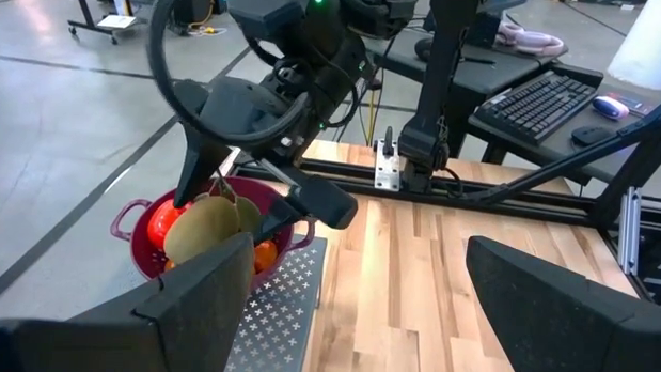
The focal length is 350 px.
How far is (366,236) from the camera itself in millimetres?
613

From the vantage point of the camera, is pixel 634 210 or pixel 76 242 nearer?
pixel 634 210

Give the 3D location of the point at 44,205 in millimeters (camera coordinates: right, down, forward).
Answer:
(-1461, 101, 1746)

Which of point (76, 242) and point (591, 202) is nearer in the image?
point (591, 202)

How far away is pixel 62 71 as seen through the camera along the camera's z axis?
9.536 ft

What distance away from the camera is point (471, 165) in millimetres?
802

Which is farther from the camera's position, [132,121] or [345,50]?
[132,121]

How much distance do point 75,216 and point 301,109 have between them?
192.4cm

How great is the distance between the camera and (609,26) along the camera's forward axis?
4.182 m

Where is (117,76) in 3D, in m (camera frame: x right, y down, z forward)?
(-1.805, -0.929, 2.916)

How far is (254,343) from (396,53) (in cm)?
86.6

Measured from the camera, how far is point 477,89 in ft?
2.701

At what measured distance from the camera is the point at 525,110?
834 mm

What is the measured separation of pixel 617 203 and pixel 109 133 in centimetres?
261.5

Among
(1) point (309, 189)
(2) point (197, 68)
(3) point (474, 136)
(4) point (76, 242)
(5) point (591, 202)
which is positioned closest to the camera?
(1) point (309, 189)

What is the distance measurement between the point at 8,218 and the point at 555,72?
2.407 m

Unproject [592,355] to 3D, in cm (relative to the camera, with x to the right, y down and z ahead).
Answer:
(4.8, 3.1, 6.3)

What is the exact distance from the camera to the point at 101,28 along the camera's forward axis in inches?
134.40

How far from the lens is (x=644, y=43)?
3.248 metres

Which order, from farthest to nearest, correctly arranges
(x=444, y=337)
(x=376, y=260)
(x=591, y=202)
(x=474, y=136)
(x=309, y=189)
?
(x=474, y=136) > (x=591, y=202) > (x=376, y=260) > (x=444, y=337) > (x=309, y=189)

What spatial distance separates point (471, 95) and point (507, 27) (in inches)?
15.84

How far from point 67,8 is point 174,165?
358.3cm

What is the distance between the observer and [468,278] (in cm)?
55.7
